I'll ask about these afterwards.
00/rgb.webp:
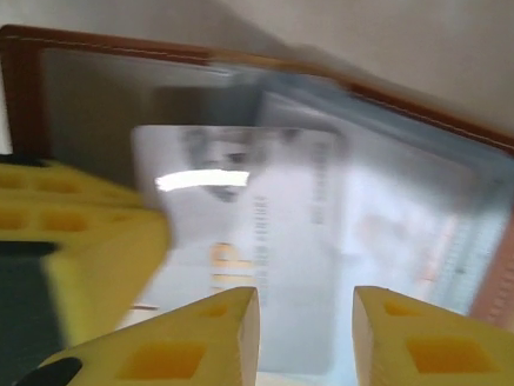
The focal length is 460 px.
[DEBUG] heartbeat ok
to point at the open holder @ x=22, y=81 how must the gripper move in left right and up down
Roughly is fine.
Left by 0.08m, then up by 0.03m

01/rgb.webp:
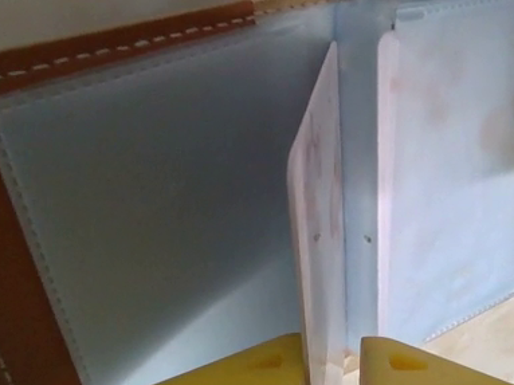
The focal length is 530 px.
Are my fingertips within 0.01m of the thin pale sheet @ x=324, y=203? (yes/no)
No

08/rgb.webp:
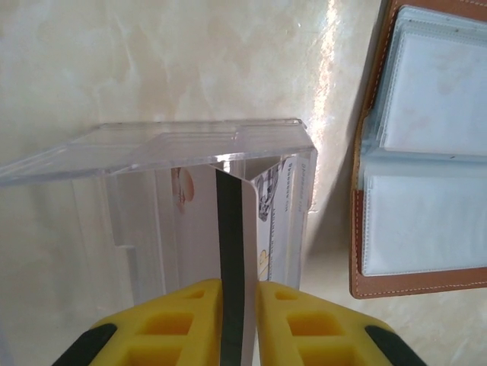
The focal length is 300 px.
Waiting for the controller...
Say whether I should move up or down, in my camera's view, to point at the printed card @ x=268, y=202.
Up

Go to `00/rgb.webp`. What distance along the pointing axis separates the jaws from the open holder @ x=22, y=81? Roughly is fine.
0.06m

